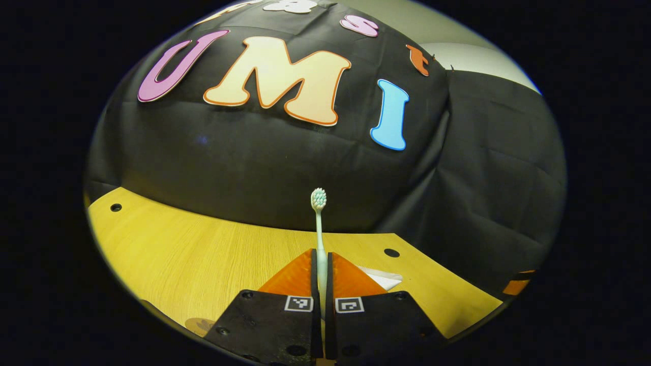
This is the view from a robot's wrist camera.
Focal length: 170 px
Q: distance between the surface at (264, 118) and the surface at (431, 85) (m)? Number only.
0.800
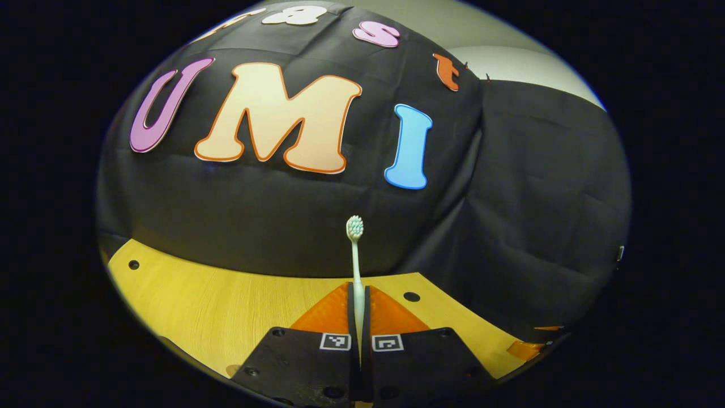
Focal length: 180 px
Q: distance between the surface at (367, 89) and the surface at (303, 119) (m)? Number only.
0.215
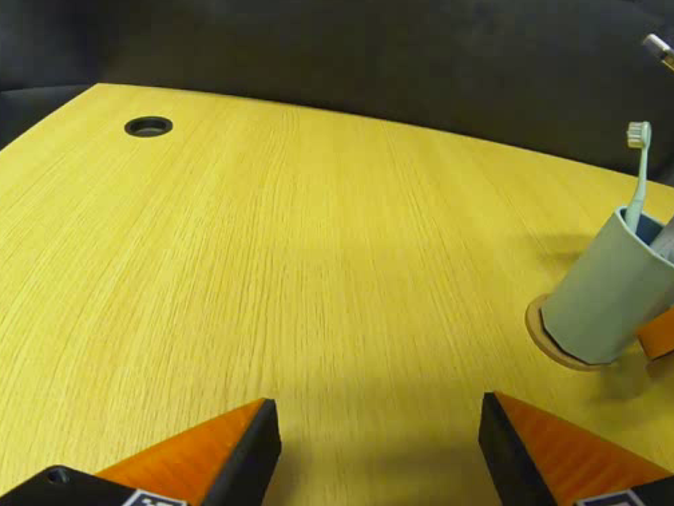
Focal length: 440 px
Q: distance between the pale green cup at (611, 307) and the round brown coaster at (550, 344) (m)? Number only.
0.059
